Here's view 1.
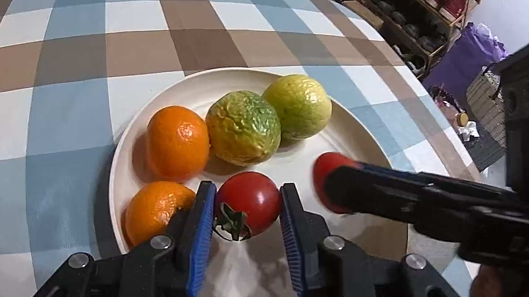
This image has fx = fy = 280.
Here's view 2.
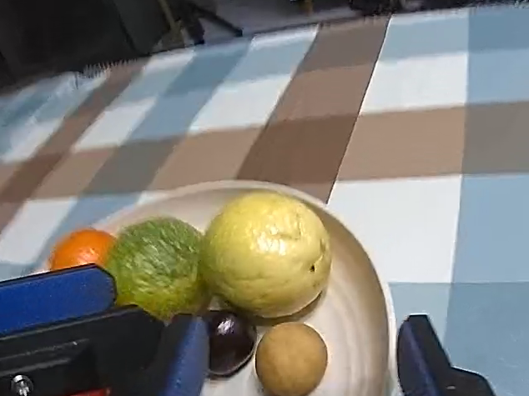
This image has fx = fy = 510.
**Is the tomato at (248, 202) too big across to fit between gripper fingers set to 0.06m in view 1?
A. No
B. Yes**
A

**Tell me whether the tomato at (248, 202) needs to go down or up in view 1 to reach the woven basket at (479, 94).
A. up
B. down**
A

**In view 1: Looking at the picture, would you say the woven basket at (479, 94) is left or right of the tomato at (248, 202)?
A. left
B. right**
B

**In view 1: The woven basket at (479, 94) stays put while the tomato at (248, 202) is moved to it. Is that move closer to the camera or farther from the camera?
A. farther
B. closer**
A

